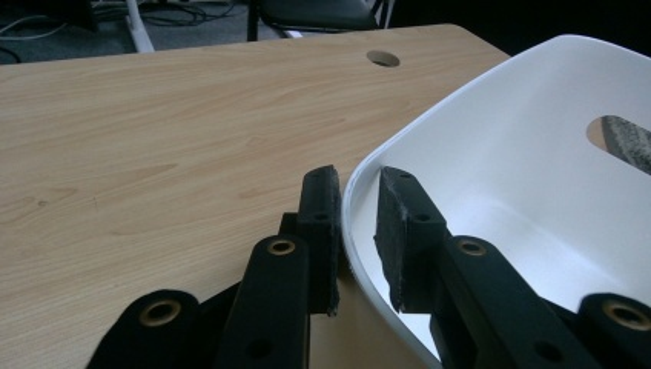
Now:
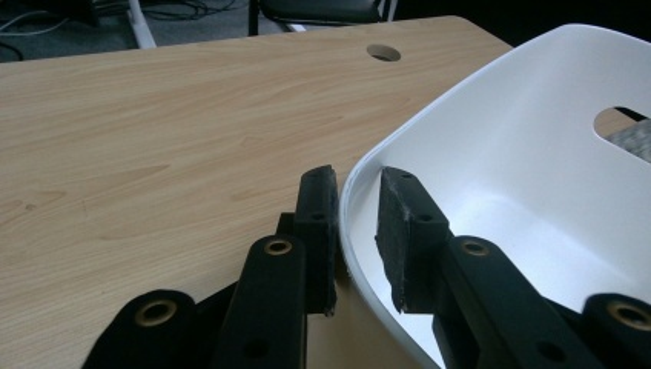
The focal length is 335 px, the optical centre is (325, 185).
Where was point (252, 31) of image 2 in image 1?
[251, 37]
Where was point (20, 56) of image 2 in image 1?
[18, 59]
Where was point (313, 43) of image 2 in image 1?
[315, 49]
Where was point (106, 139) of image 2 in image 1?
[115, 138]
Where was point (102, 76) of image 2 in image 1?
[109, 77]
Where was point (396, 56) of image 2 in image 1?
[396, 62]
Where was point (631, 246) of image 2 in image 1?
[624, 243]
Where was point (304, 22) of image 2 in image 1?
[302, 29]
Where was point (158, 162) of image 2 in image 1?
[167, 161]
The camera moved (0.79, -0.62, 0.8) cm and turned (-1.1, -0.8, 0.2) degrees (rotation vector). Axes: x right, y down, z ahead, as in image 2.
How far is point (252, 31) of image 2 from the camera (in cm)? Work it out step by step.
In image 1: (251, 37)
Lens distortion: small
With the camera's turn undone = (251, 37) rotated by (1.1, 0.8, -0.2) degrees = (255, 30)
Shift in x = 255 − 252 = 3 px, too small to triangulate
Depth ≈ 105.2 cm
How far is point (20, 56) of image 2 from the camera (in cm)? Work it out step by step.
In image 1: (18, 59)
Lens distortion: small
With the camera's turn undone = (18, 59) rotated by (1.1, 0.8, -0.2) degrees = (24, 54)
Shift in x = 24 − 20 = 4 px, too small to triangulate
Depth ≈ 131.5 cm
